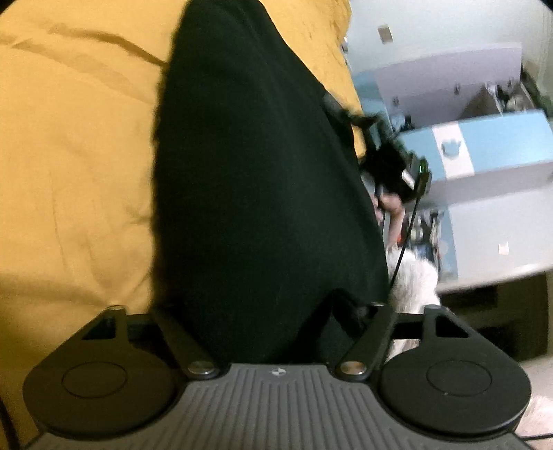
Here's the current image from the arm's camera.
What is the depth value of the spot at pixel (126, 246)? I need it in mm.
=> I'd say 124 millimetres.
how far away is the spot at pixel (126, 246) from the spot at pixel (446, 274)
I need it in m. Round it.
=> approx 2.19 metres
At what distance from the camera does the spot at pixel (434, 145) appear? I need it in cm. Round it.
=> Its depth is about 147 centimetres.
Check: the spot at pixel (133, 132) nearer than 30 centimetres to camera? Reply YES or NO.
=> YES
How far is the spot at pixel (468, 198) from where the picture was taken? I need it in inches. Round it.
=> It's 67 inches away.
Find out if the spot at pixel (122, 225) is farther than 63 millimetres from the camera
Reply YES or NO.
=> YES
